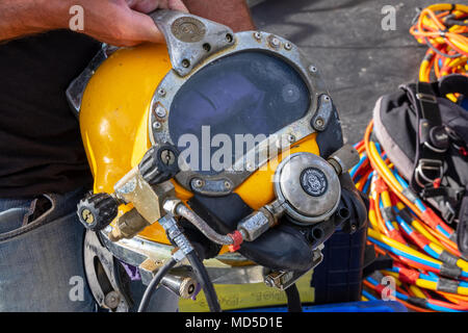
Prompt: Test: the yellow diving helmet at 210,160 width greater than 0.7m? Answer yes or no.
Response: no

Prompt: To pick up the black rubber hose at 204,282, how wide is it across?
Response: 0.013m

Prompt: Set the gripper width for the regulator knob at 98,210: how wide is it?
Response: 0.041m

